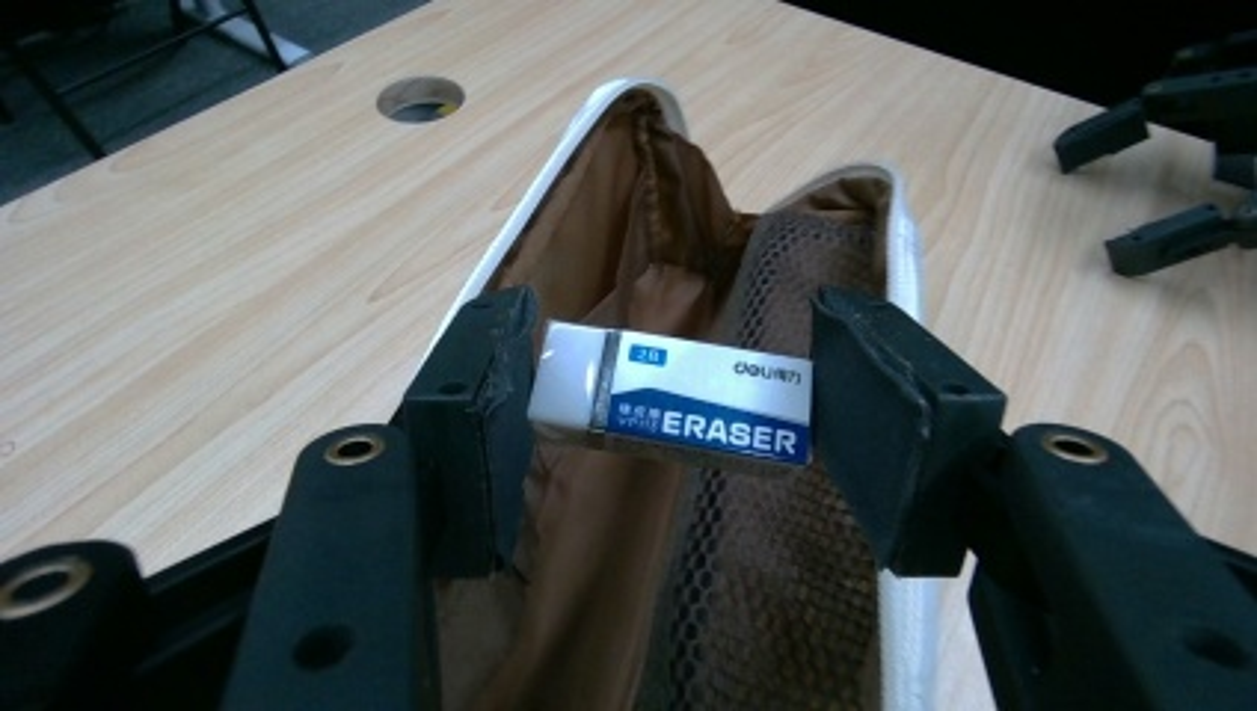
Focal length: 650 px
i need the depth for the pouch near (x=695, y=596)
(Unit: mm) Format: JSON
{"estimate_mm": 147}
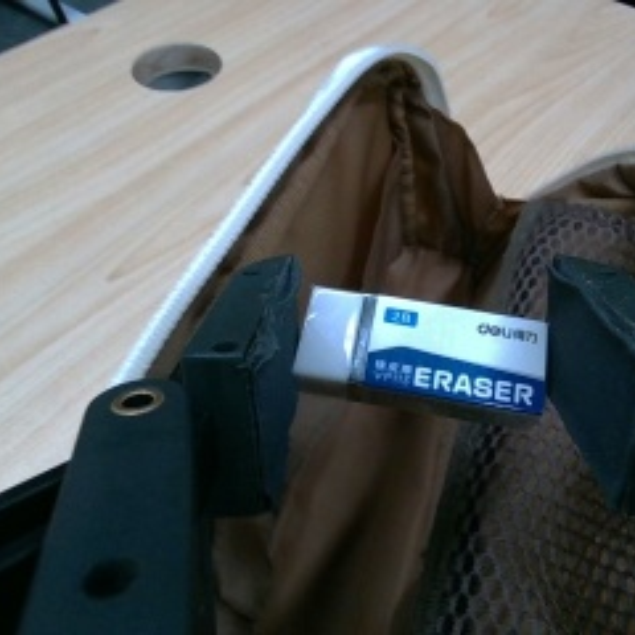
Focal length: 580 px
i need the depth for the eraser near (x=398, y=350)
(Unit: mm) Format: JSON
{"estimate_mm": 103}
